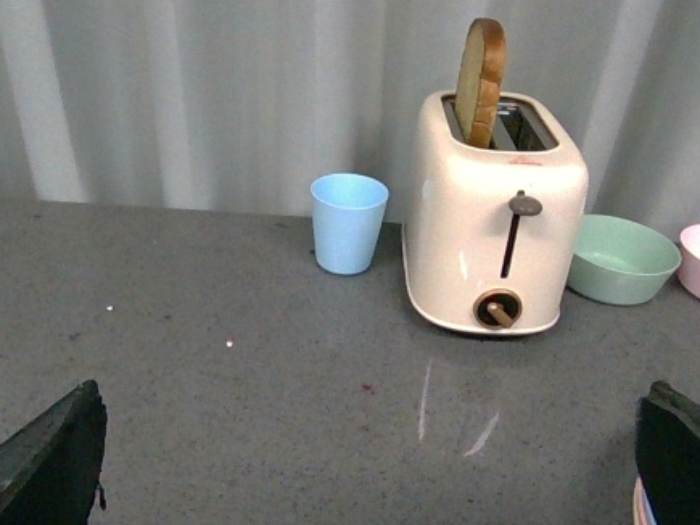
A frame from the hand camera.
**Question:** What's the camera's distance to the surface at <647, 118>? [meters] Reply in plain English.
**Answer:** From where the picture was taken, the surface at <647, 118> is about 0.718 meters away.

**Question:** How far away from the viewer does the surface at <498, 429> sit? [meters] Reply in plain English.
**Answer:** In this image, the depth of the surface at <498, 429> is roughly 0.484 meters.

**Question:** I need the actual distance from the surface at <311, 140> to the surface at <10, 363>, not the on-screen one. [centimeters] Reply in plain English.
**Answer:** Going straight from the surface at <311, 140> to the surface at <10, 363> covers 38.0 centimeters.

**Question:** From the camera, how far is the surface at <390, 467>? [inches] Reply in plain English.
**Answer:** Measured from the camera, the surface at <390, 467> is 17.5 inches away.

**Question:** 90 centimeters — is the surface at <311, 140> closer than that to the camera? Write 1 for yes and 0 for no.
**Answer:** 1

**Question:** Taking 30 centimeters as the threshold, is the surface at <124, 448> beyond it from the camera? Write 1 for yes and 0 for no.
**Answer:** 1

